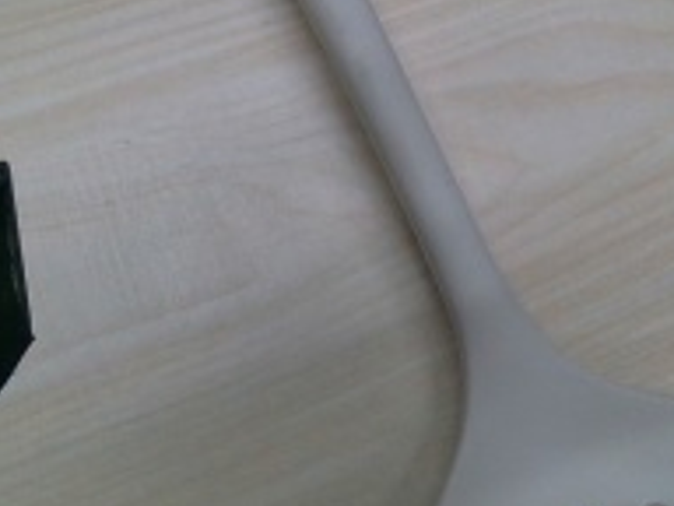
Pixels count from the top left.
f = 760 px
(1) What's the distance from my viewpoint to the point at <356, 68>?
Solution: Roughly 17.4 centimeters from the viewpoint.
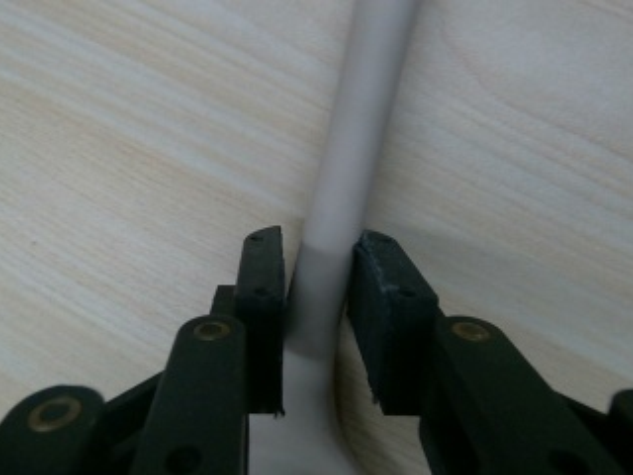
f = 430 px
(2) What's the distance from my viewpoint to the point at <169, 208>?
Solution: Roughly 11.8 centimeters from the viewpoint.
